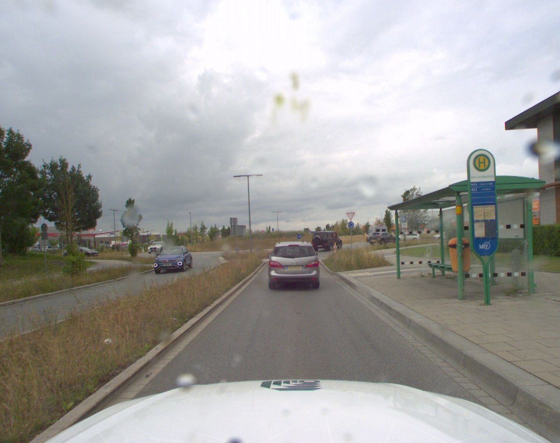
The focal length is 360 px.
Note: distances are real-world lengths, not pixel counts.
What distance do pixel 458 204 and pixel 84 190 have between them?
28610mm

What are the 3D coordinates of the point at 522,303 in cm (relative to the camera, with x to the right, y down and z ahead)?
(451, 152, 661)

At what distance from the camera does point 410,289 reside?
9.44 metres

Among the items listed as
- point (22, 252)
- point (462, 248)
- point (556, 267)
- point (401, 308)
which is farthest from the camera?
point (22, 252)

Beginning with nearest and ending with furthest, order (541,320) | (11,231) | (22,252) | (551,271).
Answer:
(541,320) < (551,271) < (11,231) < (22,252)

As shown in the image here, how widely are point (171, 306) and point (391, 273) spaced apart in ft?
30.2

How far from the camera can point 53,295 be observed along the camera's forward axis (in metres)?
13.8

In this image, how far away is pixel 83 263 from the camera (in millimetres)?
17880

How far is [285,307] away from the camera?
854 cm

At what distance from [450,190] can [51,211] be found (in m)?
29.0

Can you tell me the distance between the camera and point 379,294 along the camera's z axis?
9016mm

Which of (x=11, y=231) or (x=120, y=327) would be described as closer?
(x=120, y=327)

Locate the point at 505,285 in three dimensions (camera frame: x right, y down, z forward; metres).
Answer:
(5.24, 1.48, 8.27)

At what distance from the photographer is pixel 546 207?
24930mm

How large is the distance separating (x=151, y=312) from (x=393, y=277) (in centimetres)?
839

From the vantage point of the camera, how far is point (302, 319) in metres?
7.24

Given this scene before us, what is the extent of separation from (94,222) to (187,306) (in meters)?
26.4

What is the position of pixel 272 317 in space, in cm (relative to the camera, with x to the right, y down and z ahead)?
(-15, 196, 743)

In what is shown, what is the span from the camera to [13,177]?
72.5ft

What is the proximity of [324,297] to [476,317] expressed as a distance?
5.12 meters

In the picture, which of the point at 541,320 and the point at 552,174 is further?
the point at 552,174

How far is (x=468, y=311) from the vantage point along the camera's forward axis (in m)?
6.38

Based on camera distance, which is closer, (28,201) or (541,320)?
(541,320)
